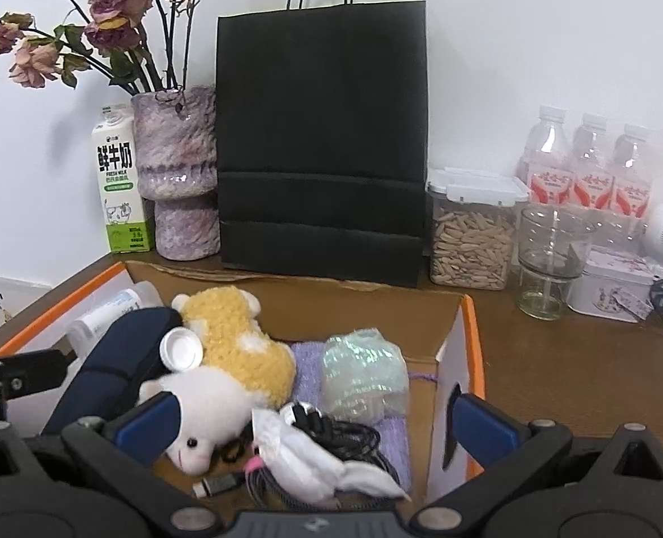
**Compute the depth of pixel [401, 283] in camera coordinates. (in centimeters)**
48.8 cm

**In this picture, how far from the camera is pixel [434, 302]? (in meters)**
0.327 m

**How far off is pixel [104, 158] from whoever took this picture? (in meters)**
0.545 m

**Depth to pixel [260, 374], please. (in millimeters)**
262 mm

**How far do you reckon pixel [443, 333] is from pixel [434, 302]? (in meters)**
0.030 m

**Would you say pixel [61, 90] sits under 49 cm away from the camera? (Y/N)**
N

